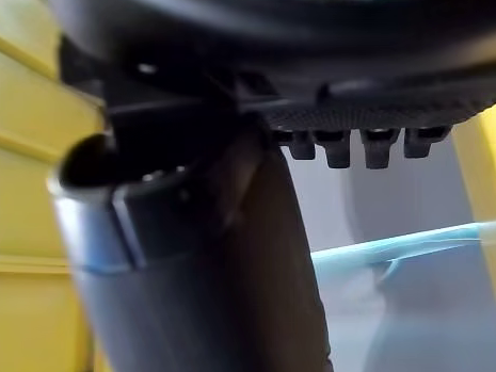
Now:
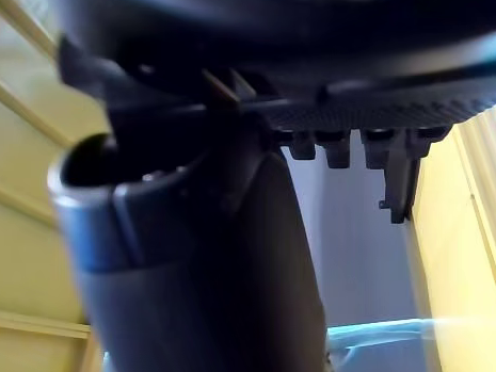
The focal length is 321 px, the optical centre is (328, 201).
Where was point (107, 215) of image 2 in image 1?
on the gripper
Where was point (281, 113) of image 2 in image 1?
on the gripper
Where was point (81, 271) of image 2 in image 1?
on the gripper
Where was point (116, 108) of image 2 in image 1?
on the gripper
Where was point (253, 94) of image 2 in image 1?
on the gripper
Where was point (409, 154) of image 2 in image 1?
on the gripper
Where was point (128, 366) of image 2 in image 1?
on the gripper
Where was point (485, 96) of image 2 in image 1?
on the gripper
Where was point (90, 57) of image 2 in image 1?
on the gripper
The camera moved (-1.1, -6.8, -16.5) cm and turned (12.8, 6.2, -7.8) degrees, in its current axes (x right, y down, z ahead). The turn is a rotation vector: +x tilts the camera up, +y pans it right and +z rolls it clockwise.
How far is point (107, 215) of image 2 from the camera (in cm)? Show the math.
Match in image 1: it moves with the camera, so can't triangulate
Depth ≈ 4.6 cm
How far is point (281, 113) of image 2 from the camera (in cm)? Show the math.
Match in image 1: it moves with the camera, so can't triangulate
Depth ≈ 6.6 cm
